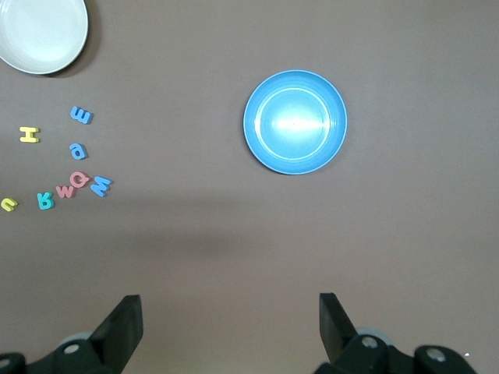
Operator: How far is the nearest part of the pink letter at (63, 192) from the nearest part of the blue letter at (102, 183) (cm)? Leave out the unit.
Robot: 3.4
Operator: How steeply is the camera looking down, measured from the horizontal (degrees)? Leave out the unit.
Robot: 84
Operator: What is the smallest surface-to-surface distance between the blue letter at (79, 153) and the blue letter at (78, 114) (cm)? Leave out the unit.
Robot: 4.1
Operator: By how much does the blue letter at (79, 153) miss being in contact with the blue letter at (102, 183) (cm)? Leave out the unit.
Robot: 4.3
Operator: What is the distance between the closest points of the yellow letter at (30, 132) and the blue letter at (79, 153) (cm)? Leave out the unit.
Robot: 6.6
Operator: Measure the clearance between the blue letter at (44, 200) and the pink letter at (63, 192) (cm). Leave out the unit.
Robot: 1.4
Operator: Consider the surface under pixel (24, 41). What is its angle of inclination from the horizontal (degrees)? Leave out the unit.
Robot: 4
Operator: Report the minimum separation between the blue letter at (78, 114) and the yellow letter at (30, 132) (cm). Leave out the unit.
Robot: 7.4
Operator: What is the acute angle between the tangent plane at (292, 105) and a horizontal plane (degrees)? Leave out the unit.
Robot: 1
